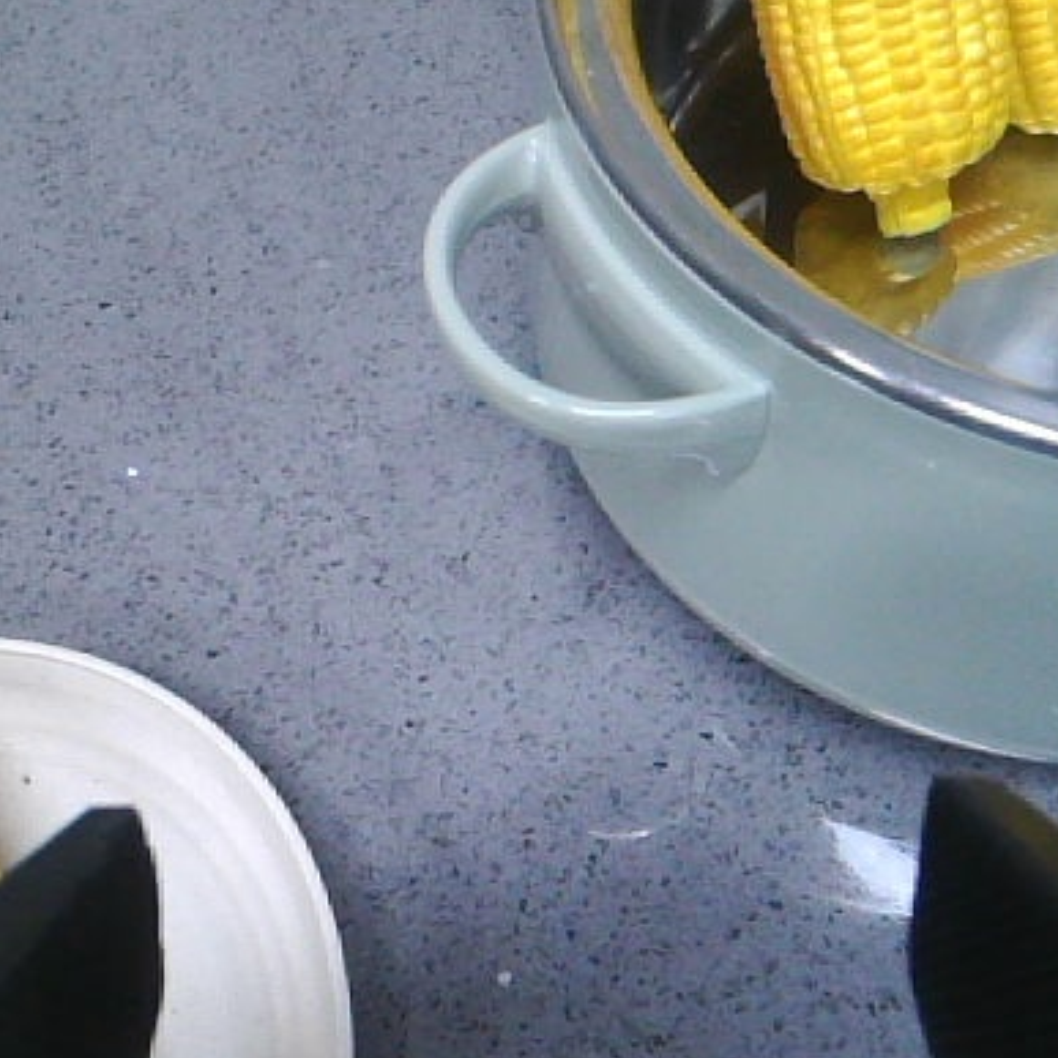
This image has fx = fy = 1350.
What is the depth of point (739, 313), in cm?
21.7
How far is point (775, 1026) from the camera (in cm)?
28.9
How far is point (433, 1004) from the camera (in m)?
0.295
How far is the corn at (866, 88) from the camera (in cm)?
28.1
